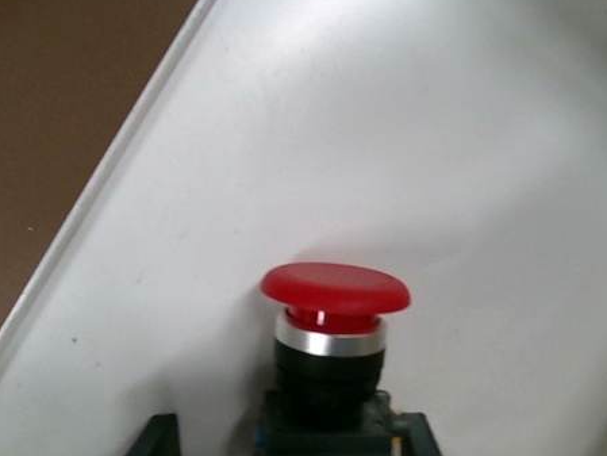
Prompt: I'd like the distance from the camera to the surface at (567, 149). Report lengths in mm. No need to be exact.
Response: 160

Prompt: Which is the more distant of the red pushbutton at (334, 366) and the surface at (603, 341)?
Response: surface at (603, 341)

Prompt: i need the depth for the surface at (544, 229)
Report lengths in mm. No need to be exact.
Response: 162

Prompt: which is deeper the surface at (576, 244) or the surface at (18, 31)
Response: surface at (18, 31)

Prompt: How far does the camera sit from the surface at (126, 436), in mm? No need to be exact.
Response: 154

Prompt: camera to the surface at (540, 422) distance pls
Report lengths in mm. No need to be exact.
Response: 168

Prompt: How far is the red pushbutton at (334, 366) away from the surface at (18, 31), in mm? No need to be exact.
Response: 259

